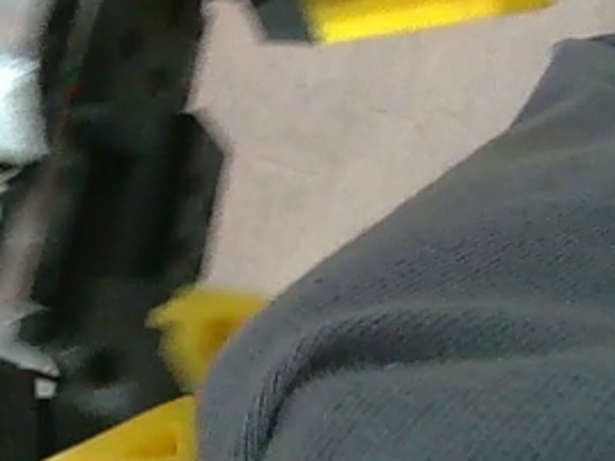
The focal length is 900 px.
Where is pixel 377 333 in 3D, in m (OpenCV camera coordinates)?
(0.006, 0.008, 0.077)

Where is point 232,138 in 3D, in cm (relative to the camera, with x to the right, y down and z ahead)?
(-4.8, -5.9, 57.5)

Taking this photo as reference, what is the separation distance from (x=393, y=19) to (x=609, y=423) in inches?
6.22

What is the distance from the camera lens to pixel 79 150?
176mm

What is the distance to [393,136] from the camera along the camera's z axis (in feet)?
1.54

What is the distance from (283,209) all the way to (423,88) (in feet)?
0.39

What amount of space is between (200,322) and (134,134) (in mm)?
42

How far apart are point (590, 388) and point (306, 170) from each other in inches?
17.85

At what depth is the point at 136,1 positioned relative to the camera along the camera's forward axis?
0.17 metres

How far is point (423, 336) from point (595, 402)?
16 mm

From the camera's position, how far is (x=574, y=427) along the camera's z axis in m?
0.06

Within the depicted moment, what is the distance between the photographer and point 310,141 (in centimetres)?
51.8

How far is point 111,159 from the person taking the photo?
182 mm

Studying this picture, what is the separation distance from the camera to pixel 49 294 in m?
0.17

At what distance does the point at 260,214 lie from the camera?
21.41 inches

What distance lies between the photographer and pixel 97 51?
6.69 inches

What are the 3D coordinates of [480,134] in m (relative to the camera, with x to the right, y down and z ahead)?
(0.080, -0.046, 0.427)
